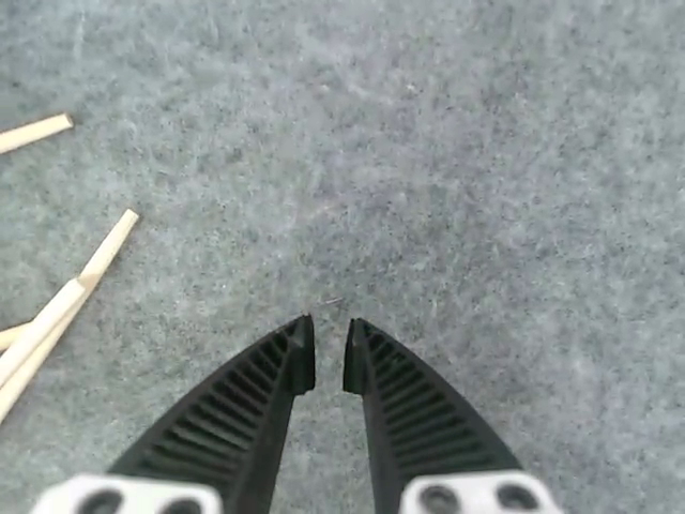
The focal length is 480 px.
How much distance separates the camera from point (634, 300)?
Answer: It's about 150 millimeters away.
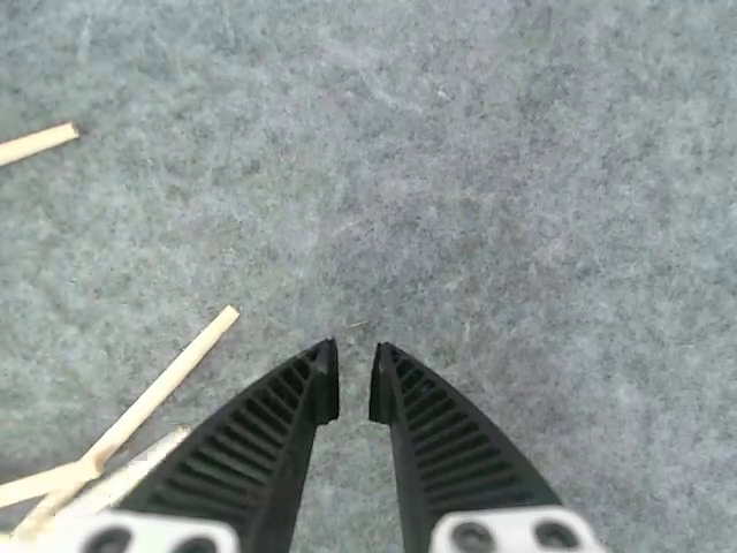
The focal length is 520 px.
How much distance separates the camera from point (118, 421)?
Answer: It's about 150 millimeters away.
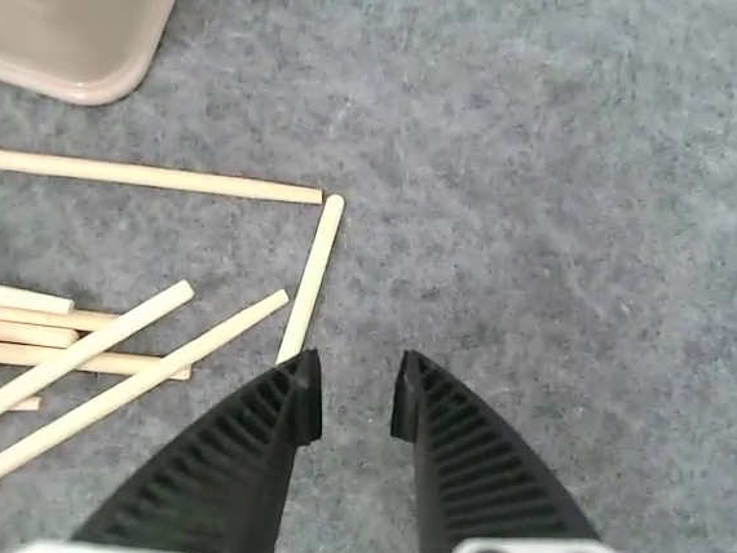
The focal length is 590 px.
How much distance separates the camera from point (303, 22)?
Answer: It's about 195 millimeters away.
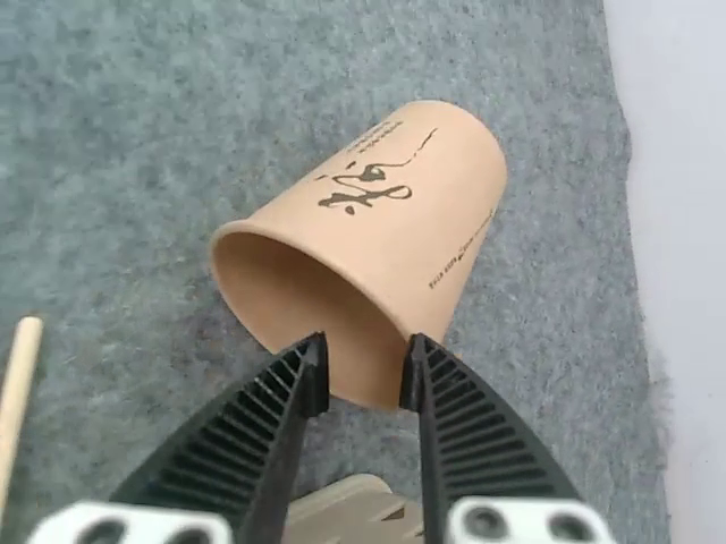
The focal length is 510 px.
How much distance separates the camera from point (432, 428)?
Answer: It's about 97 millimeters away.
